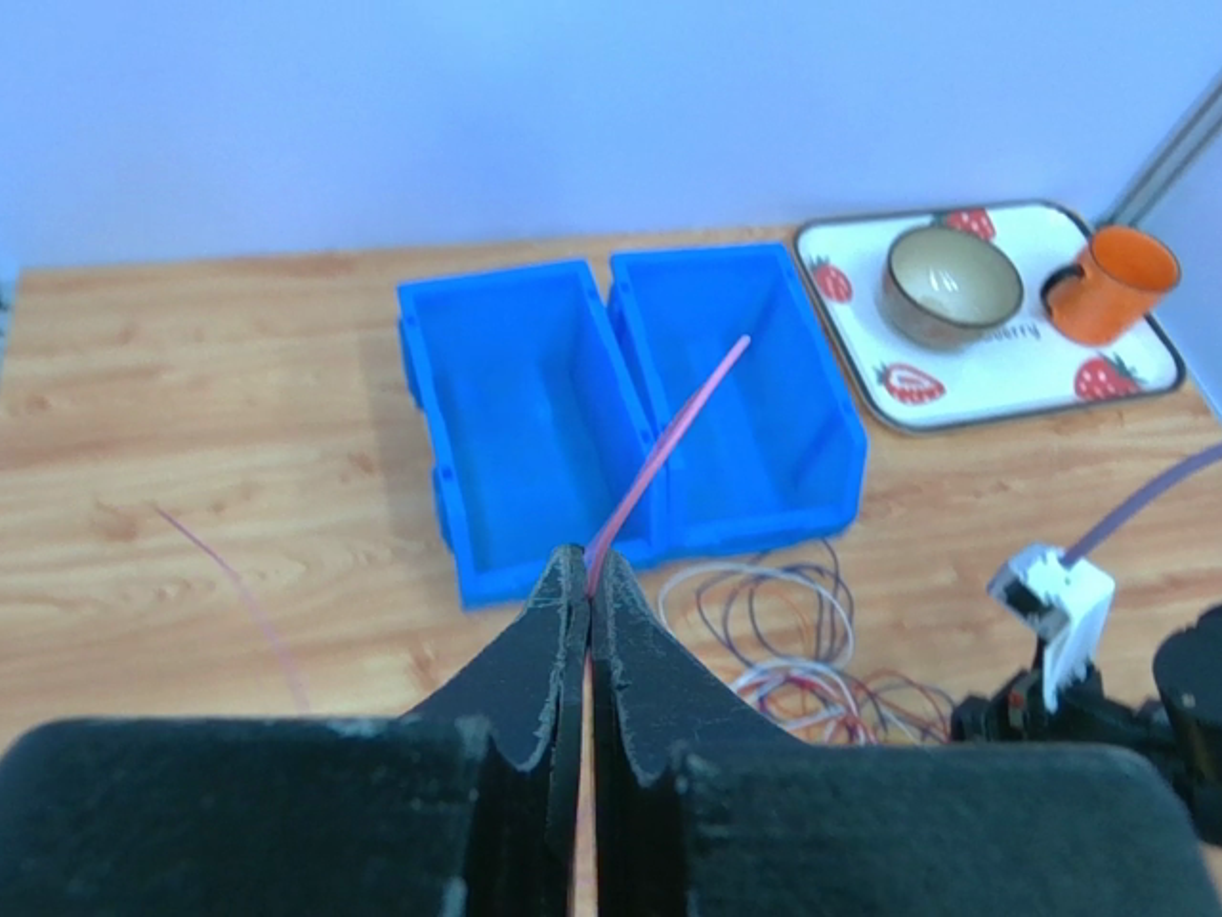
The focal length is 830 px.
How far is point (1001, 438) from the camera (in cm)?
75.9
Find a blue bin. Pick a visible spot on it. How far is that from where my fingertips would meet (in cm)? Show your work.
Where the fingertips would meet: pixel (591, 568), depth ≈ 14.9 cm
Blue bin: pixel (768, 463), depth ≈ 71.1 cm
Ahead = object depth - fingertip depth = 71.1 - 14.9 = 56.2 cm
Right of the fingertips ≈ 14.8 cm
Down from the fingertips ≈ -2.1 cm
Total distance = √(ahead² + right² + down²) = √(56.2² + 14.8² + (-2.1)²) = 58.2 cm
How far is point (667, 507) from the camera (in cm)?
58.4
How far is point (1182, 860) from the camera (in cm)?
3.0
